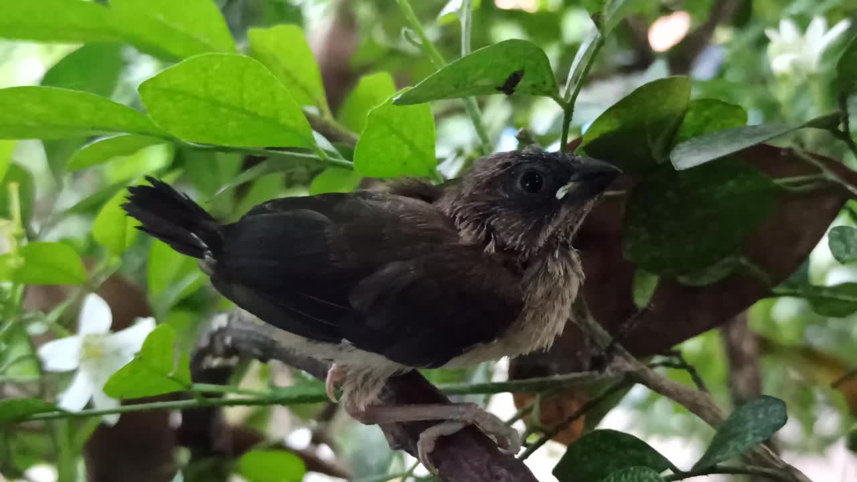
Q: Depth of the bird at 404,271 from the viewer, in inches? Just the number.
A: 5.5
